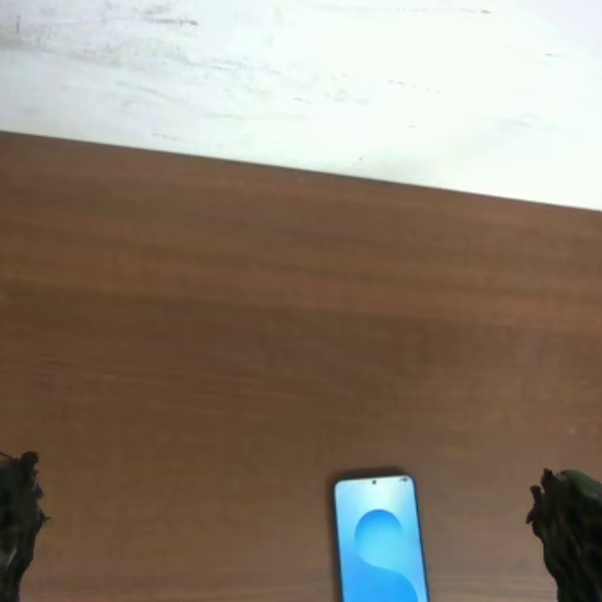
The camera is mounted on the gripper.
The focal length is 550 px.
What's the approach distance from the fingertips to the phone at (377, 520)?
about 26.6 centimetres
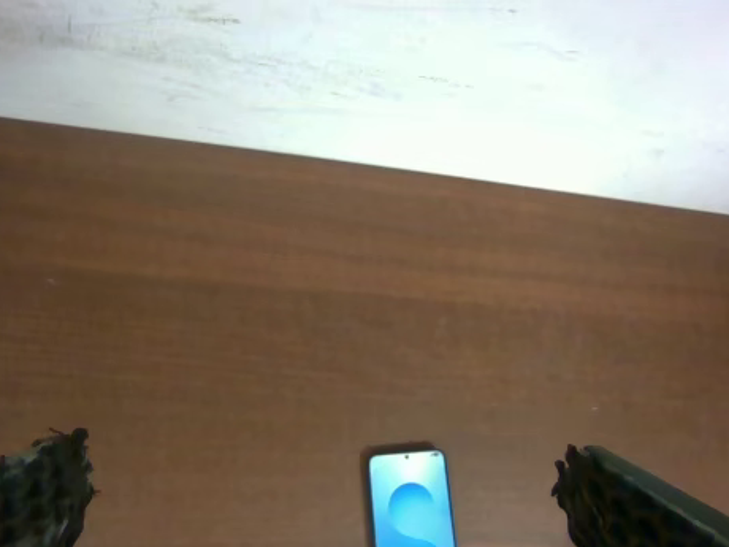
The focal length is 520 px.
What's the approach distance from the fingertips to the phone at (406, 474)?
about 27.7 centimetres
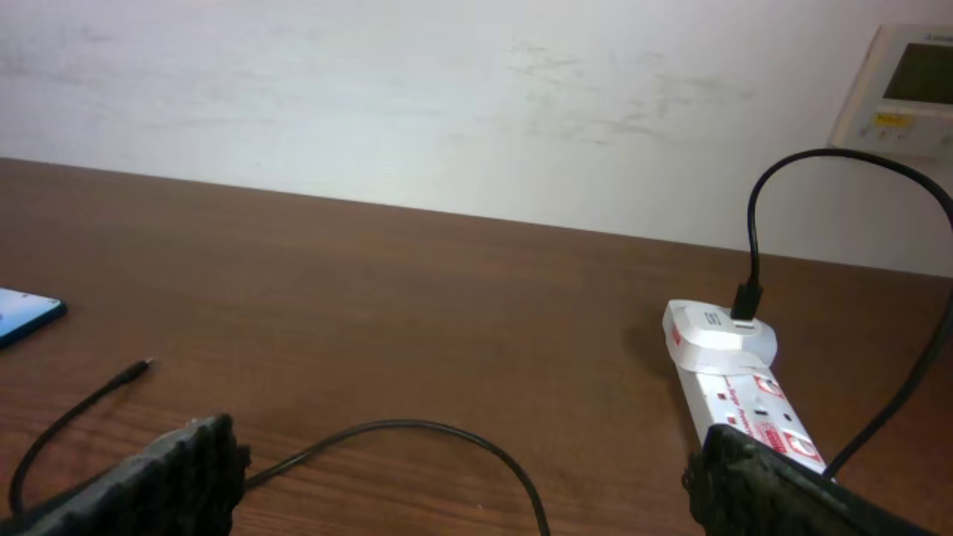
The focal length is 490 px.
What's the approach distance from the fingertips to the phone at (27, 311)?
about 25.2 centimetres
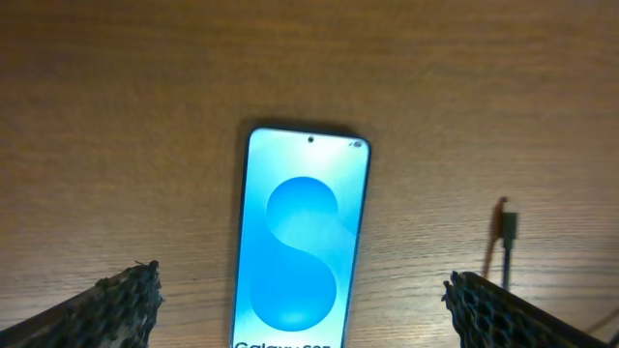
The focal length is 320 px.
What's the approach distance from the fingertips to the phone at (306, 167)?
about 10.3 centimetres
